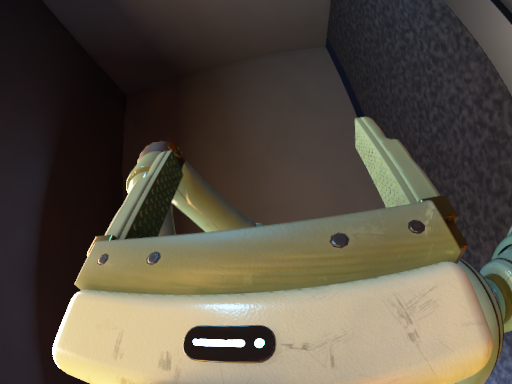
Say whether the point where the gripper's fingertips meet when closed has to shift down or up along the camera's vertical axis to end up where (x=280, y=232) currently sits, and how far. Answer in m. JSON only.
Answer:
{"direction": "down", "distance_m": 0.037}

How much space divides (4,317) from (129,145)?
2.58m

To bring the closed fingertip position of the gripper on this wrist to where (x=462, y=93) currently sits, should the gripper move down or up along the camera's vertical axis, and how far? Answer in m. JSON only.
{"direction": "up", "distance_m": 0.524}

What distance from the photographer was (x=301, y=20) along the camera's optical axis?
104.39 inches

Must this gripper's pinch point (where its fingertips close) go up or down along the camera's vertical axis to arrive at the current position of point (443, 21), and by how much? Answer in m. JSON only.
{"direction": "up", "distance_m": 0.939}

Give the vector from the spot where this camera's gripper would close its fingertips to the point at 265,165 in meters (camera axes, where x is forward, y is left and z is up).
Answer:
(2.629, -0.099, 0.261)

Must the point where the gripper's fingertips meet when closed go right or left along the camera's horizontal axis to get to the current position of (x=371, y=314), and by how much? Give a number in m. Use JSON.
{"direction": "right", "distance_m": 0.018}

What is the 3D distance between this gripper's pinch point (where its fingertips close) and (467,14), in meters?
0.32

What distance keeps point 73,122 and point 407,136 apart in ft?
10.28

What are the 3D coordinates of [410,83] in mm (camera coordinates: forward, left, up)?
(1533, -1137, 799)

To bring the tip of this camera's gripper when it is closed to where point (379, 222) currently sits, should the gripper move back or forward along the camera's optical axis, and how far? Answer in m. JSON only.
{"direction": "back", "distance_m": 0.090}

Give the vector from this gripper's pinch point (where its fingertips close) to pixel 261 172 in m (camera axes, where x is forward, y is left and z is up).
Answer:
(2.613, -0.055, 0.184)

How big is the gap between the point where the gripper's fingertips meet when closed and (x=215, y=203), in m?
0.34

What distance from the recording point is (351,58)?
243.8cm

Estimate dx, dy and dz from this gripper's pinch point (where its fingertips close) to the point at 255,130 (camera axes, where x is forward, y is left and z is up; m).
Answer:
(2.754, 0.010, 0.683)

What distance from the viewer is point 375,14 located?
1.62 metres

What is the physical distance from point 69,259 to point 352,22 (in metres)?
3.50

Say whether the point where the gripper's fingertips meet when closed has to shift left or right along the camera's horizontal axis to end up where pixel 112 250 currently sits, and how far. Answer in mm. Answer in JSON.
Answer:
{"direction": "left", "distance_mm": 51}

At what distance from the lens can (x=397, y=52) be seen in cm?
155.2

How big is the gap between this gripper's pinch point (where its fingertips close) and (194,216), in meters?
0.35
